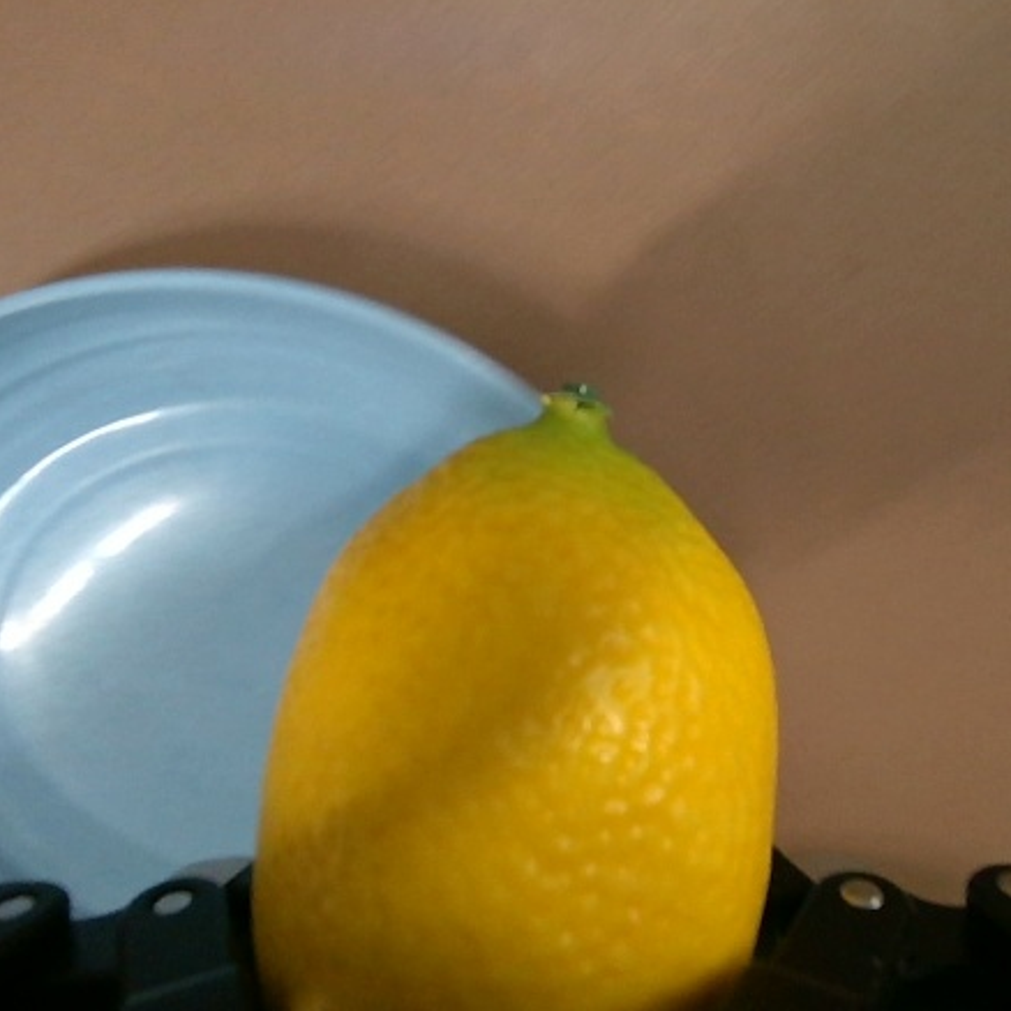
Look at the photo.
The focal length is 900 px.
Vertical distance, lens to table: 191 millimeters.
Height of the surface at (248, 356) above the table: 16 millimeters.
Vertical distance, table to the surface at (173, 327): 20 millimeters.
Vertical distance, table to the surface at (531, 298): 0 millimeters.
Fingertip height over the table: 54 millimeters.
